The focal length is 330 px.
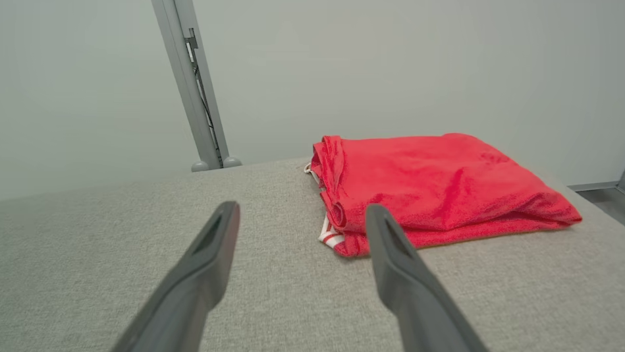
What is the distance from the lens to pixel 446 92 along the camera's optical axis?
0.68 meters

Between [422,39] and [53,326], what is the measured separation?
0.67 meters

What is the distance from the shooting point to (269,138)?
0.69m

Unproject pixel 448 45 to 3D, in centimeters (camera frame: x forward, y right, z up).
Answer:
(62.9, 26.1, 24.9)

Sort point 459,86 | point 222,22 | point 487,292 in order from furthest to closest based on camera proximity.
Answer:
point 459,86 → point 222,22 → point 487,292

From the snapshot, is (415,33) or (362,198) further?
(415,33)

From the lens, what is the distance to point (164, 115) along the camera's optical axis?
0.65m

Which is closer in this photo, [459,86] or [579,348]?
[579,348]

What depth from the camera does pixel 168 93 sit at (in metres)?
0.63

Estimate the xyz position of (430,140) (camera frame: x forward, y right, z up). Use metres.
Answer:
(0.360, 0.130, 0.039)

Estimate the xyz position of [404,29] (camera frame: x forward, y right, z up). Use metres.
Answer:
(0.610, 0.170, 0.270)

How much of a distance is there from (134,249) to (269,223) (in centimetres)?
11.8

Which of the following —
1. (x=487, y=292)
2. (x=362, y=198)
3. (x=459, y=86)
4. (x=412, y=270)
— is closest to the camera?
(x=412, y=270)

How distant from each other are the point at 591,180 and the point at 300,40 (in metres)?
0.81

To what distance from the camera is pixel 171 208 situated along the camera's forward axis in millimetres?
329

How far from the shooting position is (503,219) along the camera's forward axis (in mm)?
263

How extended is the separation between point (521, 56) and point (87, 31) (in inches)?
32.13

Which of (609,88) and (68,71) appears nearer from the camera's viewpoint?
(68,71)

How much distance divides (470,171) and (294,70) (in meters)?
0.43

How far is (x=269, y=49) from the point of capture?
1.983ft

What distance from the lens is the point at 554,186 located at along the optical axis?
0.33 metres

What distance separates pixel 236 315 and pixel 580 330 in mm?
212

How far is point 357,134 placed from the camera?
0.71 meters
